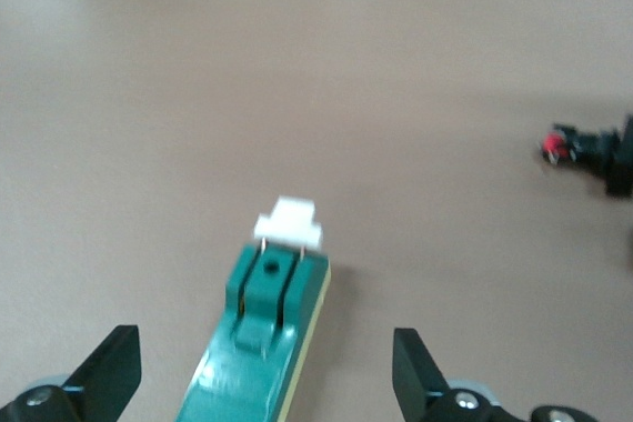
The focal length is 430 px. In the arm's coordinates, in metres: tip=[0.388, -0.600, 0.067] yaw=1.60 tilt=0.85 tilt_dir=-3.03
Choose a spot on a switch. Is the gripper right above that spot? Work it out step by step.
Switch: at (257, 369)
Spot straight below the gripper: (281, 391)
Gap right in the image ~ -0.012 m
Gap up in the image ~ 0.010 m
Image right, in the arm's axes = (cos(yaw), sin(yaw)) = (cos(1.60), sin(1.60)) = (-0.029, 1.000)
Image up, in the arm's axes = (-sin(yaw), cos(yaw)) = (-1.000, -0.029)
Move = gap right * image right + gap up * image up = -0.012 * (-0.029, 1.000) + 0.010 * (-1.000, -0.029) = (-0.010, -0.012) m
New position = tip + move = (0.388, -0.600) + (-0.010, -0.012) = (0.378, -0.612) m
Distance to move = sqrt((-0.010)**2 + (-0.012)**2) = 0.016 m
Lined up (within 0.02 m)? 0.016 < 0.02, so yes
